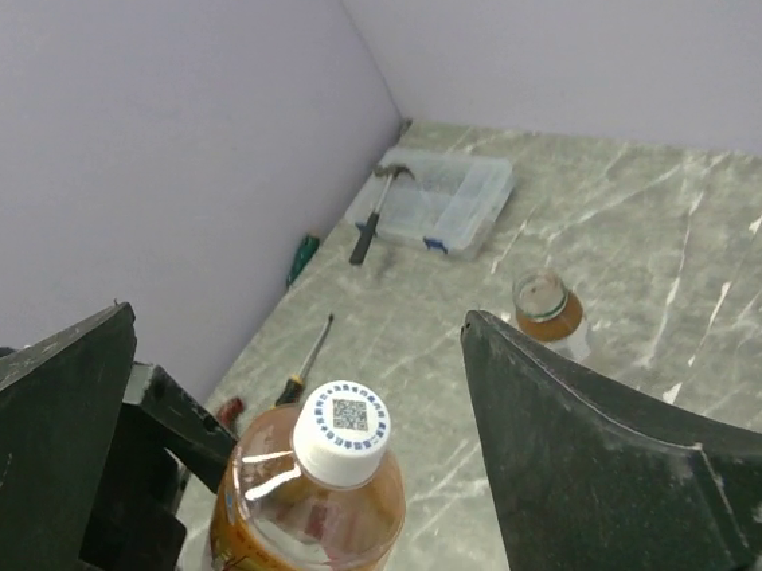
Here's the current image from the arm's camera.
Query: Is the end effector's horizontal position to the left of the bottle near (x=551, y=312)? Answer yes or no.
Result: yes
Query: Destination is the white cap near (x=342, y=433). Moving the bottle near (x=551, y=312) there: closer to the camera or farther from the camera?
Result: closer
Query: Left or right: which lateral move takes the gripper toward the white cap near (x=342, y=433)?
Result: right
